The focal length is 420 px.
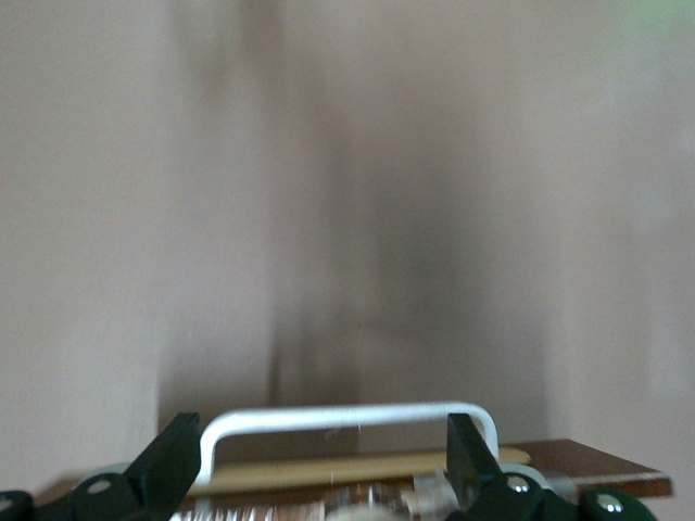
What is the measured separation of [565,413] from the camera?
0.413 meters

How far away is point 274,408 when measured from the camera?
0.364 meters

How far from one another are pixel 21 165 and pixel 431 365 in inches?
15.71

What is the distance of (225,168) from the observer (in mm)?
382

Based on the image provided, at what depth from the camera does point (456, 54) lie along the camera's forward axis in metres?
0.441

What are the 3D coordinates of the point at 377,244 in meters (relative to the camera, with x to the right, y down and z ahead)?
(0.025, -0.019, 0.400)

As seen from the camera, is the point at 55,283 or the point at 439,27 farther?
the point at 439,27

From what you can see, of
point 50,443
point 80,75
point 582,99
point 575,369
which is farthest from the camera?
point 582,99

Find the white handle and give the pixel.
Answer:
(348,415)

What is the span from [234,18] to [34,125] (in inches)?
7.95

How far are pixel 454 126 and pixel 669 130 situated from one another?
26.5 cm

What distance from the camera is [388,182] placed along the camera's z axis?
0.409 metres

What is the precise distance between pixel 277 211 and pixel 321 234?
0.151 ft

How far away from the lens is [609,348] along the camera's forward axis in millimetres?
431

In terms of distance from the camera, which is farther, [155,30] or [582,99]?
[582,99]

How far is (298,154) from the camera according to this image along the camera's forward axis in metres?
0.396

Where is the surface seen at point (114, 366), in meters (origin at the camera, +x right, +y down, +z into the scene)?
(-0.196, 0.084, 0.347)

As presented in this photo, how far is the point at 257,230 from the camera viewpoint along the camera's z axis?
0.381m
